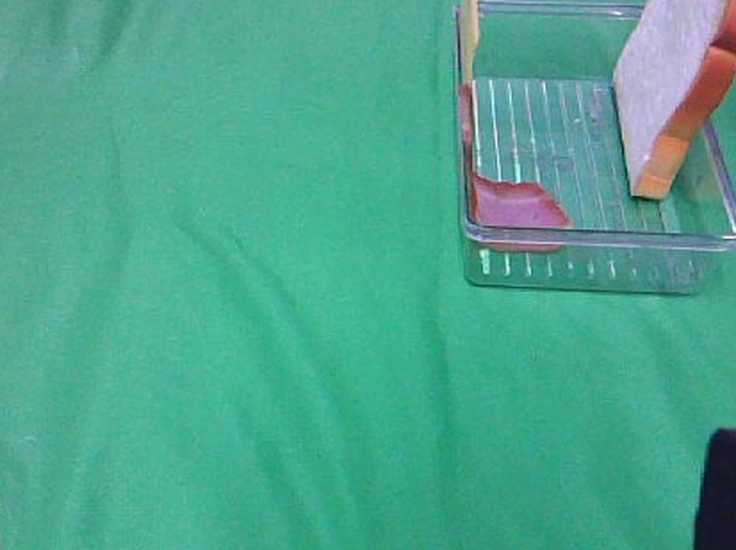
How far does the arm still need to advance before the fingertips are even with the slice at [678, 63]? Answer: 0.363 meters
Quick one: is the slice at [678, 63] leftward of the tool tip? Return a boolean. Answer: False
